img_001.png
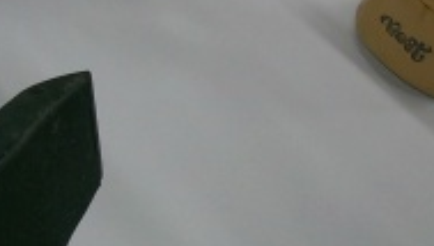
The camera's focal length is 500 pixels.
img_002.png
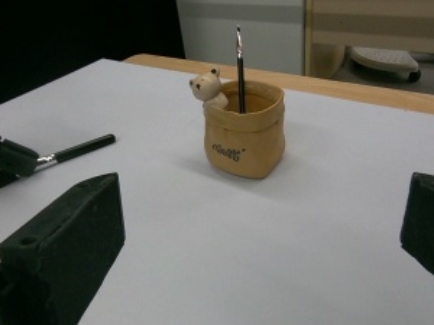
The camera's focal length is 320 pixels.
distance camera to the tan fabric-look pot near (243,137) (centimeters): 28.6
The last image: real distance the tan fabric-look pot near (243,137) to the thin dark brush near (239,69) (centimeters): 8.0
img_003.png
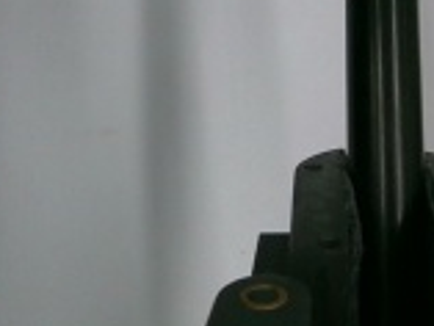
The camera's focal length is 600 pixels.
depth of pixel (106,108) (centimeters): 18.4
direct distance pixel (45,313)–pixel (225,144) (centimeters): 6.9
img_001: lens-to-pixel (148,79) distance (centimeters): 27.3
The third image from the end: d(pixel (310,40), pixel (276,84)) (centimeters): 4.1
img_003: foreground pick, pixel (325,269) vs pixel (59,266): pixel (325,269)
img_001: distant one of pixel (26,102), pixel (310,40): pixel (310,40)
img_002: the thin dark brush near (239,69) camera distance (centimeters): 32.1
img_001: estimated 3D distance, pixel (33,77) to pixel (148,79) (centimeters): 5.9
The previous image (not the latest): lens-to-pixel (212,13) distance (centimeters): 165.2
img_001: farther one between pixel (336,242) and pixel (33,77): pixel (33,77)
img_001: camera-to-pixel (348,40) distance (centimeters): 29.6
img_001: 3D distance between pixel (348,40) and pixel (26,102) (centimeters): 24.4
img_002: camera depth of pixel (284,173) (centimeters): 31.7
